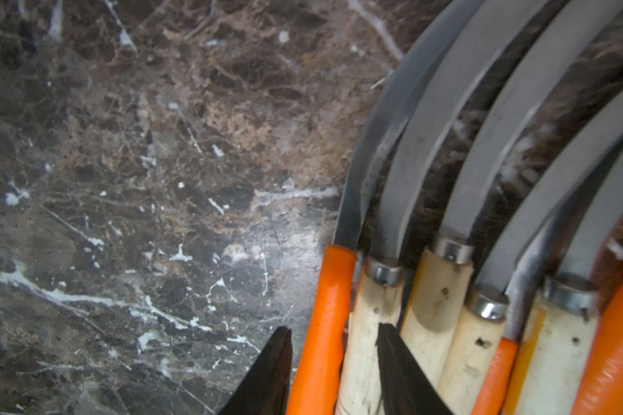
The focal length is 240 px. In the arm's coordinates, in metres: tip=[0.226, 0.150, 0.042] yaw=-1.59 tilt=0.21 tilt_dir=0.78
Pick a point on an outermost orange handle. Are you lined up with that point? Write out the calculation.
Outermost orange handle: pixel (323, 322)
Where the gripper would land: (343, 297)
Offset right in the picture ≈ -0.010 m
Offset up in the picture ≈ -0.014 m
Picture right, in the arm's axes = (cos(yaw), sin(yaw)) = (cos(-1.59), sin(-1.59)) = (-0.019, -1.000)
Picture up, in the arm's axes = (-sin(yaw), cos(yaw)) = (1.000, -0.019)
Move = offset right · picture right + offset up · picture up = -0.010 · (-0.019, -1.000) + (-0.014) · (1.000, -0.019) = (-0.014, 0.010) m
New position = tip + move = (0.226, 0.150) + (-0.014, 0.010) = (0.212, 0.160) m
Length of the move = √((-0.014)² + 0.010²) = 0.017 m
Lined up (within 0.02 m)? 0.017 < 0.02, so yes
